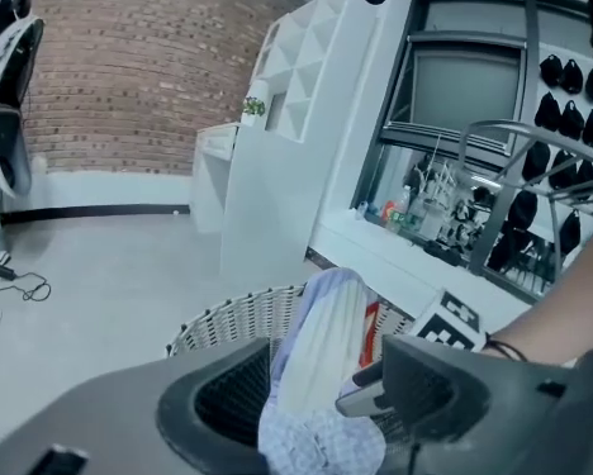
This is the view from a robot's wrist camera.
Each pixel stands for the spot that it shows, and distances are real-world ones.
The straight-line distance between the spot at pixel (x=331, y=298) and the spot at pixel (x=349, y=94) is 1166 millimeters.
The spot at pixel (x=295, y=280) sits 1151 millimeters from the camera.
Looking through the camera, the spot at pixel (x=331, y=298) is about 341 millimeters away.
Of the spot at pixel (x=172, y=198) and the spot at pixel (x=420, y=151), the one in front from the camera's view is the spot at pixel (x=420, y=151).
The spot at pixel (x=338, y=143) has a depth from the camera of 1106 millimeters.
